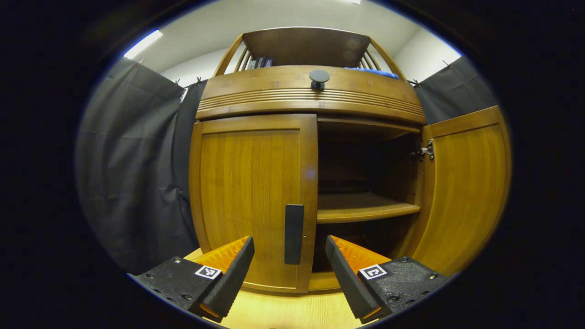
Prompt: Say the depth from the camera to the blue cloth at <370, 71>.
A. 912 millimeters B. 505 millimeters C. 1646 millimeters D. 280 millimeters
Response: D. 280 millimeters

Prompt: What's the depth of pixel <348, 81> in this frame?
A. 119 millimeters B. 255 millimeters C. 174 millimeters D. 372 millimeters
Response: B. 255 millimeters

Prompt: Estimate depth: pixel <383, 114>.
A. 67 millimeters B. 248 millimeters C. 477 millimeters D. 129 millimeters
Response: B. 248 millimeters

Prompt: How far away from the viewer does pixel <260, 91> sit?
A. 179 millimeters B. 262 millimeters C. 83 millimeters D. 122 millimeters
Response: B. 262 millimeters

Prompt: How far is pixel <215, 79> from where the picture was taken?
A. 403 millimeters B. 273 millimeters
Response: B. 273 millimeters

